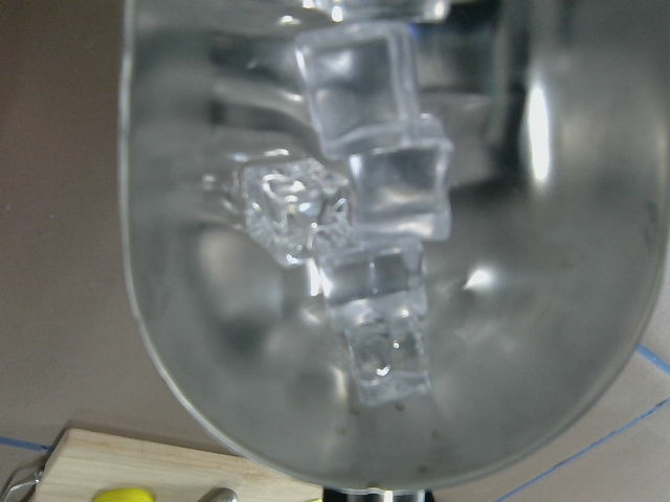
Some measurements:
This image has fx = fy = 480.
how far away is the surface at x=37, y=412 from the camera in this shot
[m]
Looks like 0.40 metres.
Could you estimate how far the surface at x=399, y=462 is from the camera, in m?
About 0.19 metres from the camera.
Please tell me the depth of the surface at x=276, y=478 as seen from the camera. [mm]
The camera is 516 millimetres from the surface at x=276, y=478.
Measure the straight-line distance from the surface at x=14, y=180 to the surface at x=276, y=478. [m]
0.39 metres or so.
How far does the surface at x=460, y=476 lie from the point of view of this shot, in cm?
Somewhere near 19 centimetres.
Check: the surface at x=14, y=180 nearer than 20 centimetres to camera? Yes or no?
no
